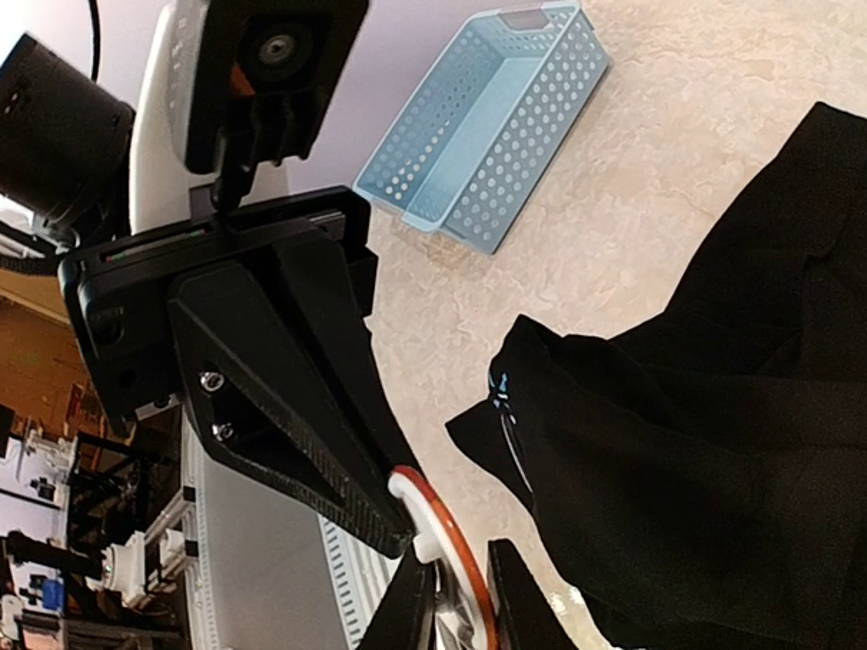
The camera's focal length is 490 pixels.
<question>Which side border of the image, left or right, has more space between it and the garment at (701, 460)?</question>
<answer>Left.</answer>
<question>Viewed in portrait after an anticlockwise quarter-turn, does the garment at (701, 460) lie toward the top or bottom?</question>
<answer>Top.</answer>
